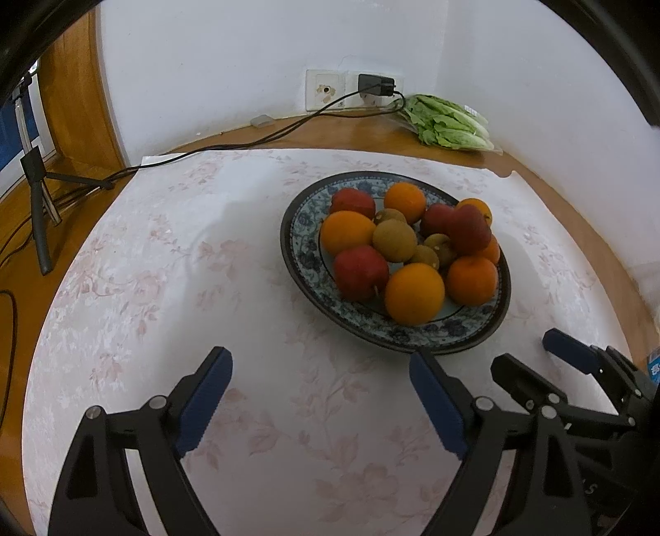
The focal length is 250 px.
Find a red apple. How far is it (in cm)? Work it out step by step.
Position in the image: (361, 269)
Endpoints: (335, 280), (388, 266)
Apparent size = √((388 - 335)² + (280 - 266)²) = 55 px
Actual size ≈ 3.0 cm
Distance from the camera = focal length · actual size / apparent size = 250 · 3.0 / 55 = 13.6 cm
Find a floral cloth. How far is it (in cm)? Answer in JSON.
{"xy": [319, 440], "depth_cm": 10.6}
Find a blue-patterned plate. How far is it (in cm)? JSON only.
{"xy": [459, 328], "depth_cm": 13.6}
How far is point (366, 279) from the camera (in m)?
0.132
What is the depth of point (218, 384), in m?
0.093
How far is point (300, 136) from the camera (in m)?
0.334
